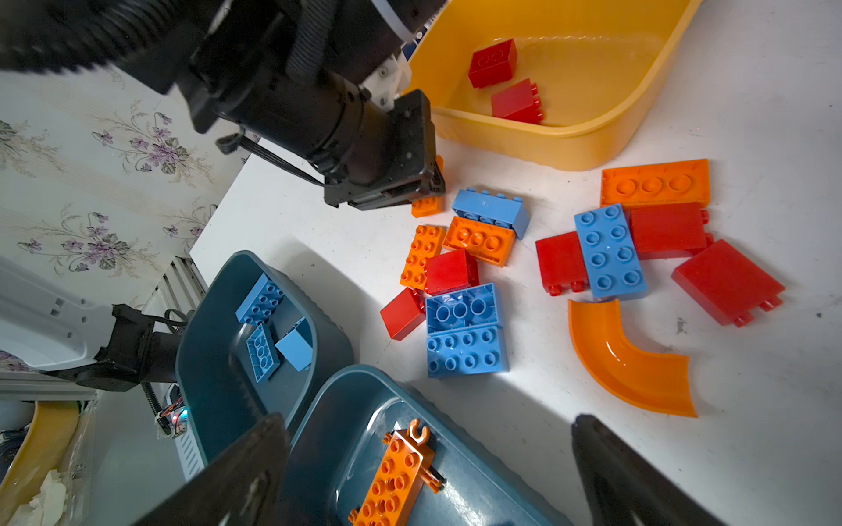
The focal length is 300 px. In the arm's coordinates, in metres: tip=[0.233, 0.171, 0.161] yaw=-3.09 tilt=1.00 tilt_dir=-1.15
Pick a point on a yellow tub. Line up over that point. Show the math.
Yellow tub: at (594, 48)
Going straight down, the gripper lands at: (526, 415)
Gap right in the picture ≈ 0.113 m
Gap up in the picture ≈ 0.304 m
Picture right, in the arm's axes = (cos(yaw), sin(yaw)) = (cos(-3.09), sin(-3.09)) = (-0.999, -0.052)
Picture up, in the arm's axes = (-sin(yaw), cos(yaw)) = (0.052, -0.999)
Move = gap right × picture right + gap up × picture up = 0.113 × (-0.999, -0.052) + 0.304 × (0.052, -0.999) = (-0.097, -0.310) m
Goal = tip + move = (0.233, 0.171) + (-0.097, -0.310) = (0.136, -0.139) m
Length of the move = √((-0.097)² + (-0.310)²) = 0.325 m
Lined up already (within 0.02 m)? 0.325 ≥ 0.02, so no
